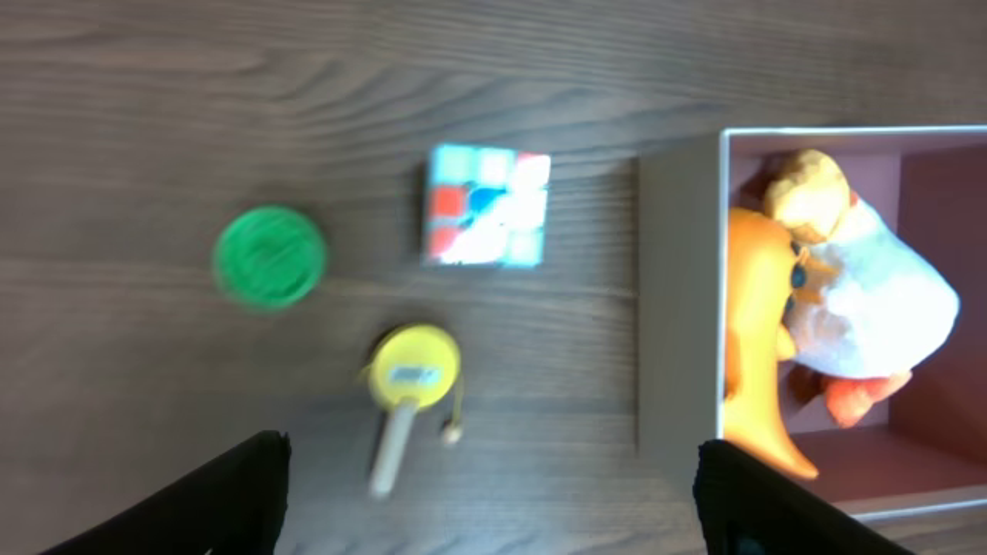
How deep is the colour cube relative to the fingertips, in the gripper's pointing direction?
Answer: 6.5 in
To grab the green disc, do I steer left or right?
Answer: Left
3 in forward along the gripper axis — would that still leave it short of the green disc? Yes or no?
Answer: Yes
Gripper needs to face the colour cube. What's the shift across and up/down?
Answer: Left: 0.1 in, up: 0.3 in
